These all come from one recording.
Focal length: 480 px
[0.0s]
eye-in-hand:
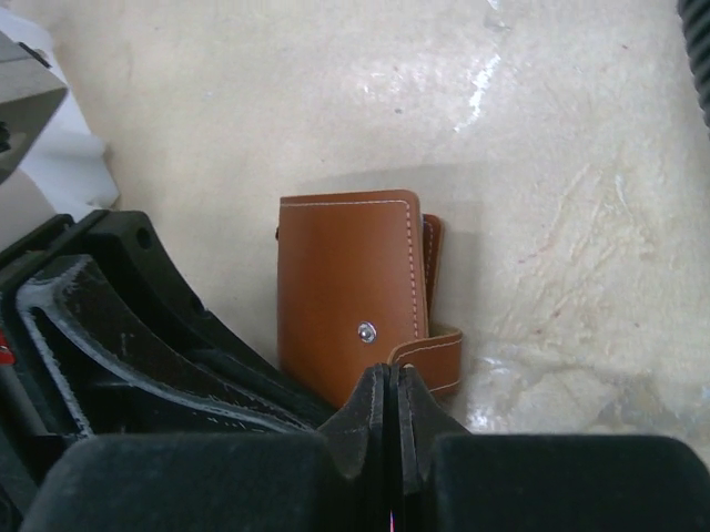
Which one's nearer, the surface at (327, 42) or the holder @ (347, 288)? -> the holder @ (347, 288)
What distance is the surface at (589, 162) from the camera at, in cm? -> ~15.7 cm
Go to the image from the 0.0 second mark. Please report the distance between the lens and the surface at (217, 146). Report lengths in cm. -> ~25.8 cm
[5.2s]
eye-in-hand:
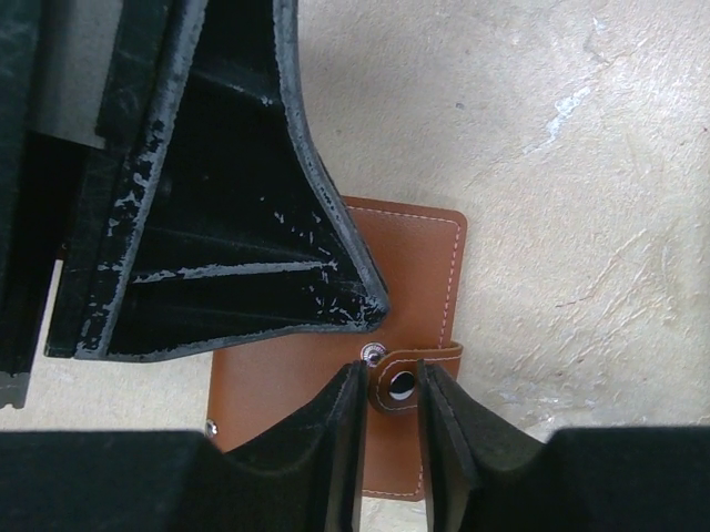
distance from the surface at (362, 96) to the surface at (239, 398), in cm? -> ~11.4 cm
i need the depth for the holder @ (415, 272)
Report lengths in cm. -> ~16.1 cm
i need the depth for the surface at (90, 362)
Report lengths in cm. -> ~19.2 cm
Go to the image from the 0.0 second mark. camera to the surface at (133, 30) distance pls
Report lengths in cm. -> ~29.5 cm
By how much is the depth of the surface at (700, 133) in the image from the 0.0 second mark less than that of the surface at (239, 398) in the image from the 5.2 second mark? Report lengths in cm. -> 3.6 cm
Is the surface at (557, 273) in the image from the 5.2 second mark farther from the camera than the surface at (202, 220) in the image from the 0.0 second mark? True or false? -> false
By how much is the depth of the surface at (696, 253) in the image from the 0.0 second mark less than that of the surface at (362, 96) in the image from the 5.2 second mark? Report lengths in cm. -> 2.7 cm
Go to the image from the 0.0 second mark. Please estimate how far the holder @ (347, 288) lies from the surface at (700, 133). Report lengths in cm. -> ~12.9 cm
